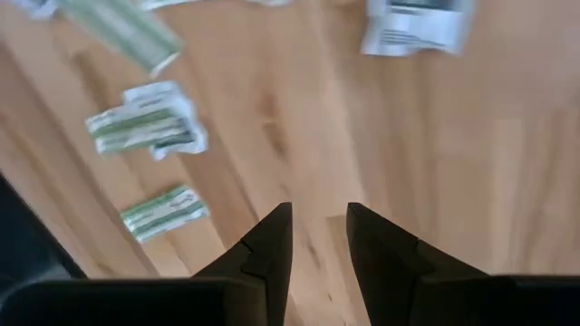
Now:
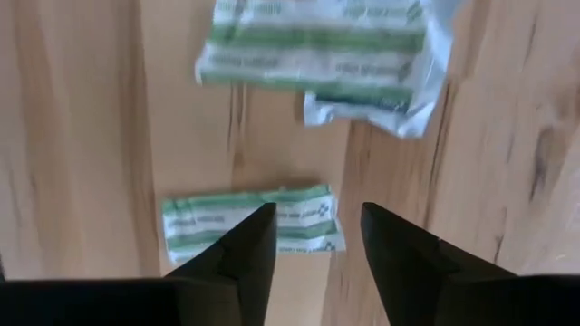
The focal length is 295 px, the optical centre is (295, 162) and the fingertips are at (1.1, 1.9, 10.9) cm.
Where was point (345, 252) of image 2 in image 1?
[211, 213]
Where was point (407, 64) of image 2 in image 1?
[178, 120]
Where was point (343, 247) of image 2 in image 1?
[209, 211]
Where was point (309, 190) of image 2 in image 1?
[176, 190]
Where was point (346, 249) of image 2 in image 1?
[211, 212]
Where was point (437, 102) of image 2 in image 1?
[205, 130]
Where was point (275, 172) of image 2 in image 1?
[159, 186]
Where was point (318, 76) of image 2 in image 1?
[146, 138]
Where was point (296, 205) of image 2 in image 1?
[175, 198]
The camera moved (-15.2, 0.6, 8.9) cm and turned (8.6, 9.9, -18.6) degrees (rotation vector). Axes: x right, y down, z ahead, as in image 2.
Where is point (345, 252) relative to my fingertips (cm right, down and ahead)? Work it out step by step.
In image 1: (211, 213)
Lens distortion: small
Without the rotation = (211, 213) rotated by (-8.6, -9.9, 18.6) degrees = (128, 223)
Shift in x = 128 - 345 = -217 px
Pixels from centre = 128 - 295 = -167 px
Depth = (focal length * move right - pixels from centre * move ahead) / shift = (295 * (-15.2) - (-167) * 8.9) / (-217) = (-4484 - (-1486.3)) / (-217) = -2997.7 / (-217) = 13.8 cm
Right of the camera = (x - centre x) * depth / focal length = (345 - 295) * 13.8 / 295 = 2.3 cm
Down from the camera = (y - centre y) * depth / focal length = (252 - 162) * 13.8 / 295 = 4.2 cm
From the fingertips = (right, down, depth) - fingertips = (2.3, 4.2, 13.8) - (1.1, 1.9, 10.9) = (1.2, 2.3, 2.9) cm
Would the fingertips close on that exact spot? no
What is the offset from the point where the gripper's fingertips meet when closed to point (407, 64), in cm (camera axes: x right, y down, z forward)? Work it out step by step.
In image 1: (178, 120)
Lens distortion: small
Without the rotation = (178, 120) rotated by (-8.6, -9.9, 18.6) degrees = (132, 116)
Shift in x = 132 - 407 = -275 px
Pixels from centre = 132 - 295 = -163 px
Depth = (focal length * move right - pixels from centre * move ahead) / shift = (295 * (-15.2) - (-163) * 8.9) / (-275) = (-4484 - (-1450.7)) / (-275) = -3033.3 / (-275) = 11.0 cm
Right of the camera = (x - centre x) * depth / focal length = (407 - 295) * 11.0 / 295 = 4.2 cm
Down from the camera = (y - centre y) * depth / focal length = (64 - 162) * 11.0 / 295 = -3.7 cm
From the fingertips = (right, down, depth) - fingertips = (4.2, -3.7, 11.0) - (1.1, 1.9, 10.9) = (3.1, -5.6, 0.1) cm
Would the fingertips close on that exact spot? no
